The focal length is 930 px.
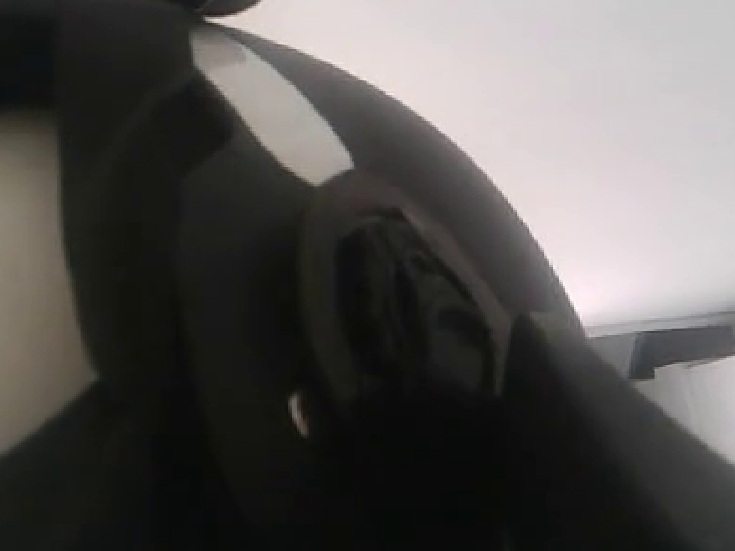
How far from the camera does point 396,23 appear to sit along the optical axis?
79.3 cm

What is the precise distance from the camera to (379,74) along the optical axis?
0.864 metres

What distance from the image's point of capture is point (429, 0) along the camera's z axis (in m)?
0.770

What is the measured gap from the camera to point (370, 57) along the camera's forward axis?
83.4 centimetres
